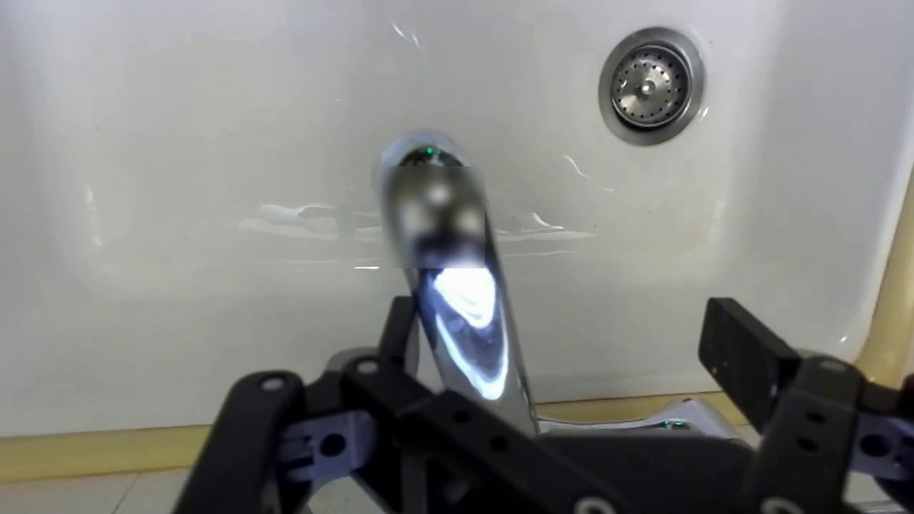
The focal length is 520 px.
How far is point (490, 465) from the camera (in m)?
0.08
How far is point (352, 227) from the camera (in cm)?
50.2
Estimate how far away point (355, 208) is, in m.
0.50
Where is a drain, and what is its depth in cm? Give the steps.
Position in the image: (652, 79)
Endpoints: (650, 28), (650, 144)
Size in the image = 144 - 28 = 116 px
Physical size ≈ 10.8 cm
Distance = focal length · physical size / size in the image = 520 · 10.8 / 116 = 48.4 cm
